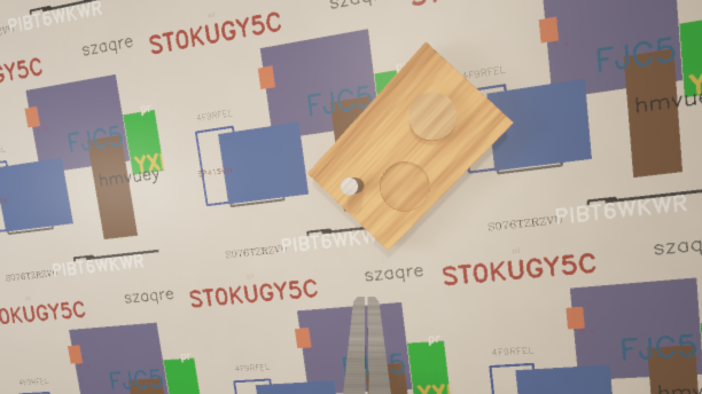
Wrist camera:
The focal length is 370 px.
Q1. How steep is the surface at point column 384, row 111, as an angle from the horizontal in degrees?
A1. Approx. 0°

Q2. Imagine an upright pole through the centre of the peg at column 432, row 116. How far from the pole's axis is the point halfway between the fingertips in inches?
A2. Approx. 3.0 inches

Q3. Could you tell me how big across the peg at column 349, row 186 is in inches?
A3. Approx. 0.4 inches

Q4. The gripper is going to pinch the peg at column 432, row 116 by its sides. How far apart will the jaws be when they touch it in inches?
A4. Approx. 1.2 inches

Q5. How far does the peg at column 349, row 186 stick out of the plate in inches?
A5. Approx. 1.2 inches

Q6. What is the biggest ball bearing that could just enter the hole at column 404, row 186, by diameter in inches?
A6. Approx. 1.3 inches

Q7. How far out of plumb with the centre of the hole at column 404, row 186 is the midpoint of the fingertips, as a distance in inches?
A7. Approx. 1.0 inches

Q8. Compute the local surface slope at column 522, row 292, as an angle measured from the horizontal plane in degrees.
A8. Approx. 0°

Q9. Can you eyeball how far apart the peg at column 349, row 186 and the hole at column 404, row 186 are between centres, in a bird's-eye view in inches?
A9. Approx. 1.3 inches

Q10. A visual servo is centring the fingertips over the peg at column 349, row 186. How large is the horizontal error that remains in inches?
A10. Approx. 1.4 inches

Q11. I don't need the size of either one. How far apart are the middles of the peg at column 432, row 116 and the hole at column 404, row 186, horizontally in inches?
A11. Approx. 1.9 inches

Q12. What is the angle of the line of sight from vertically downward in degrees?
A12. Approx. 10°

